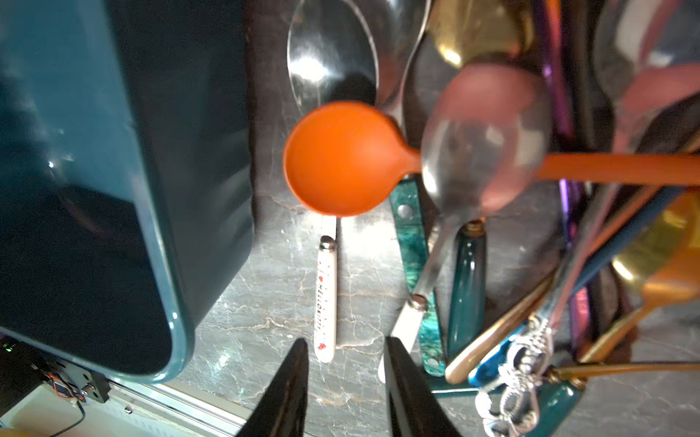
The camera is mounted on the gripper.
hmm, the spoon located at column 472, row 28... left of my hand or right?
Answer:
Right.
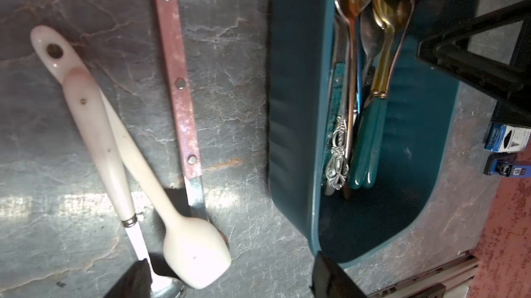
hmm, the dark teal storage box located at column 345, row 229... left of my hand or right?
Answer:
Right.
